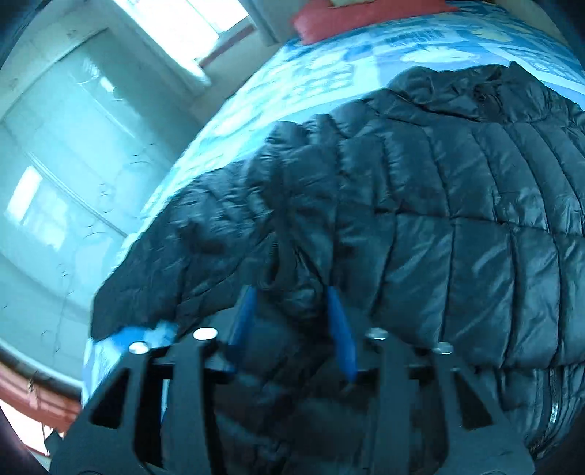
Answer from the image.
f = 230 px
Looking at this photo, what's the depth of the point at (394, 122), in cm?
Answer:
15.4 centimeters
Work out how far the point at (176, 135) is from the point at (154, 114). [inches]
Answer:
12.9 inches
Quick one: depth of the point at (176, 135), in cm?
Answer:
182.4 centimeters
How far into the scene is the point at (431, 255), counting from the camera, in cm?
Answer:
10.2 centimeters
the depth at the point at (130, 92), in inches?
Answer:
52.5 inches
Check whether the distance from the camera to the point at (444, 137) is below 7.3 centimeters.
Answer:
no
